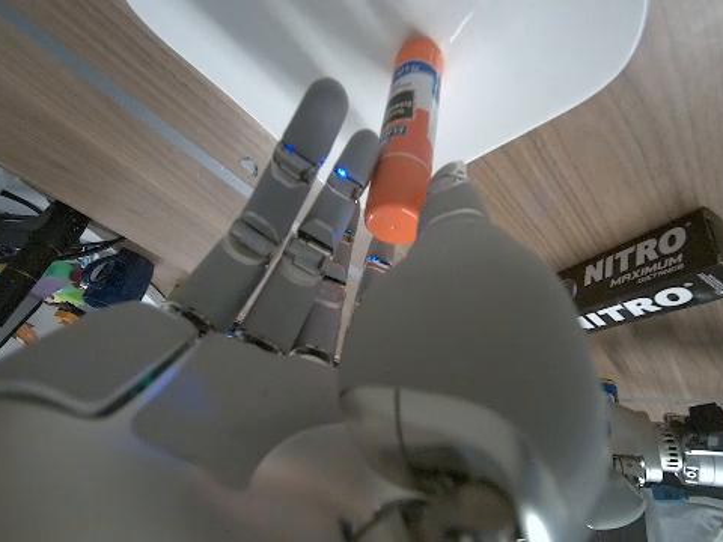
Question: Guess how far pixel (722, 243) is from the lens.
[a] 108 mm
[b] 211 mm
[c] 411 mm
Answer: b

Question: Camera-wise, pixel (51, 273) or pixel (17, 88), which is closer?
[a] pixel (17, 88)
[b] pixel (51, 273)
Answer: a

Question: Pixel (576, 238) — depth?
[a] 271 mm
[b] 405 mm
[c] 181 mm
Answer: a

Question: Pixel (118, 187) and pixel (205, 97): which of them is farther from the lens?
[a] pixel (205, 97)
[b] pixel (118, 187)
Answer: b

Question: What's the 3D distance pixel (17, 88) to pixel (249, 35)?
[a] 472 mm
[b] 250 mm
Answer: b

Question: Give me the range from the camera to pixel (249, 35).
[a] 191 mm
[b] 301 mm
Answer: a

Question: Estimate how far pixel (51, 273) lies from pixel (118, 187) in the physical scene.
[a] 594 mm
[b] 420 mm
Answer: b

